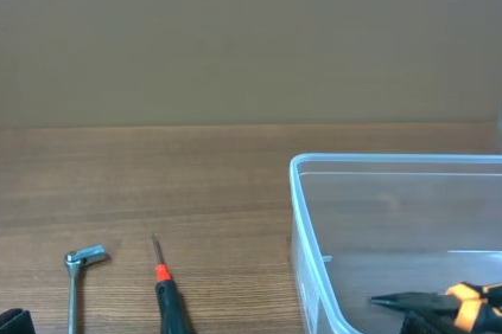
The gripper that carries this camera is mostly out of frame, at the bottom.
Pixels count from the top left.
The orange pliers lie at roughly 28.6 centimeters from the camera.
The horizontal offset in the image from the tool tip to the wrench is 12.2 centimeters left.
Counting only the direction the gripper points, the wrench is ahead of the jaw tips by 21.6 centimeters.
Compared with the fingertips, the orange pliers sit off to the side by 18.8 centimeters right.
